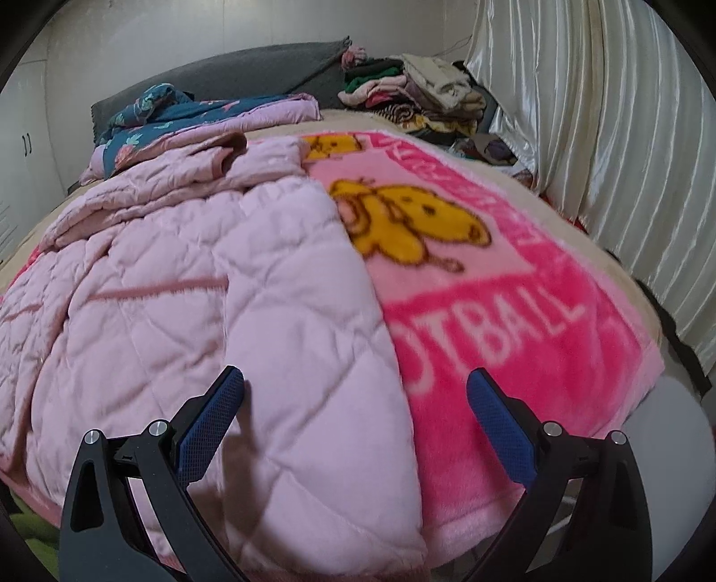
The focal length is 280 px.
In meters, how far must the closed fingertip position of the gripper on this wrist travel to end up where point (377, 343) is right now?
0.02

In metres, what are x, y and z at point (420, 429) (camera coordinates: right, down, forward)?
(0.032, 0.069, 0.124)

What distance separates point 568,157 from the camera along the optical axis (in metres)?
0.99

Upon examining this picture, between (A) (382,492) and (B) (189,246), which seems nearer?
(A) (382,492)

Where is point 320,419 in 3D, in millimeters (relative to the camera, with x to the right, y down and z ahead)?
(-15, 52, 105)

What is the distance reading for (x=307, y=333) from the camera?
138 mm

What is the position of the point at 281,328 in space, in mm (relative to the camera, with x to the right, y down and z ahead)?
(-40, 19, 141)

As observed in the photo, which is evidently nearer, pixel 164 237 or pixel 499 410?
pixel 499 410

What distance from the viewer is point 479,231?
0.26 m

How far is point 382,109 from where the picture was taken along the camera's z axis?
1.41 metres

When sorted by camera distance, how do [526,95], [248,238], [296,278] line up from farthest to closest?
[526,95]
[248,238]
[296,278]

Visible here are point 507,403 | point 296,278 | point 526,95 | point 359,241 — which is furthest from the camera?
point 526,95

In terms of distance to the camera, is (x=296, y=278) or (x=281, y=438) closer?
(x=281, y=438)

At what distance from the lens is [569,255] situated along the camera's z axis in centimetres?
24.8

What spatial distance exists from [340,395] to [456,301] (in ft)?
0.40

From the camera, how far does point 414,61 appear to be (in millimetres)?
1325

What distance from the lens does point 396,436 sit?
9.9 cm

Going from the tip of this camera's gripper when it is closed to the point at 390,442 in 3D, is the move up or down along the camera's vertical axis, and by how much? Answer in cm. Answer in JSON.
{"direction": "down", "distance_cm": 2.2}

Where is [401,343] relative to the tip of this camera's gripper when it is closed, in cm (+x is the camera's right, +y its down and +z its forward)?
(2.7, -0.6, 3.9)

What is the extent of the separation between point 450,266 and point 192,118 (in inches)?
60.10

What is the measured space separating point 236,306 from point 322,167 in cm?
35.4

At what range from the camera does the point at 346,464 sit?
90 millimetres

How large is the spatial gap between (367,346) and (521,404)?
78 millimetres

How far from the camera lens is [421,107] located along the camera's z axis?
1423mm

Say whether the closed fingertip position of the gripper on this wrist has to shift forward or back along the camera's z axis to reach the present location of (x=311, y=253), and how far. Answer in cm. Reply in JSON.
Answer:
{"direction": "forward", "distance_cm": 5.0}

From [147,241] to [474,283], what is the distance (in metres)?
0.30

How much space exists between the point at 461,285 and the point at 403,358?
86 mm
